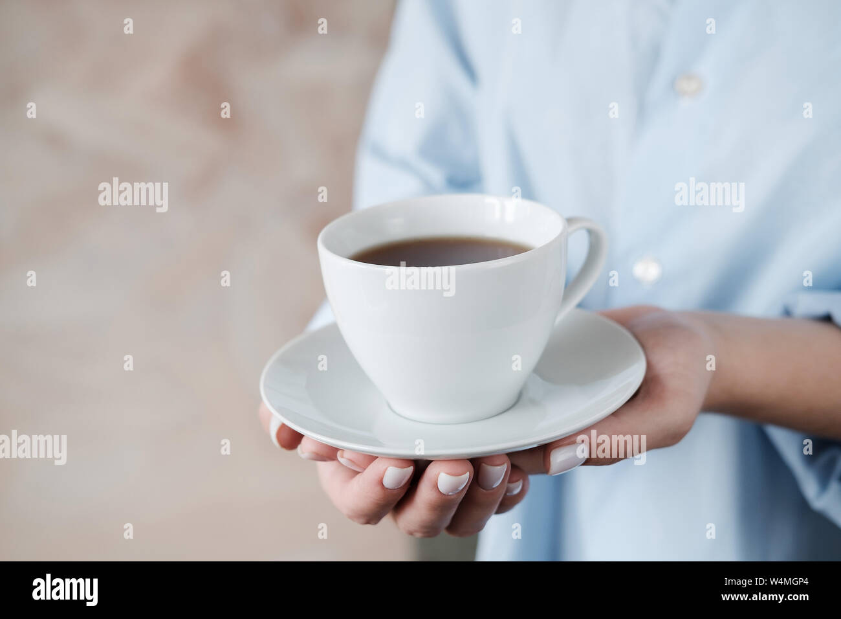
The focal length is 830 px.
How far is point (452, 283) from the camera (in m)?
0.297
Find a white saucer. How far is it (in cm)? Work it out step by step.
Pixel: (539, 414)
Edge pixels: (270, 406), (640, 380)
Apparent size = √((640 - 270)² + (406 - 380)²) = 371 px
Actual size ≈ 14.9 cm
Distance from the camera = focal length × actual size / apparent size = 830 × 14.9 / 371 = 33.3 cm
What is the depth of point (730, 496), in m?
0.416
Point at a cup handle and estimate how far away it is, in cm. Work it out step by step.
Pixel: (588, 265)
Edge pixels: (556, 324), (594, 221)
Apparent size = √((594 - 556)² + (324 - 221)²) = 110 px
Actual size ≈ 4.8 cm
Distance from the camera = focal length × actual size / apparent size = 830 × 4.8 / 110 = 36.2 cm
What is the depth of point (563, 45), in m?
0.440
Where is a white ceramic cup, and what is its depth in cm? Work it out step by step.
Pixel: (457, 303)
Edge pixels: (313, 361), (603, 263)
Apparent size = √((603 - 313)² + (361 - 263)²) = 306 px
Actual size ≈ 11.8 cm
Distance from the camera = focal length × actual size / apparent size = 830 × 11.8 / 306 = 32.0 cm
